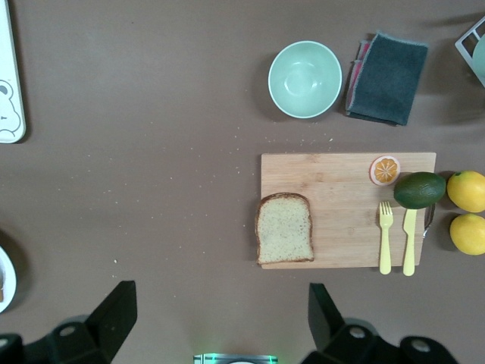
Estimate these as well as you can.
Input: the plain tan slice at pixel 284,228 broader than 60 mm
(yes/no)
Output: Yes
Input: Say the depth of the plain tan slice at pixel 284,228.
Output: About 564 mm from the camera.
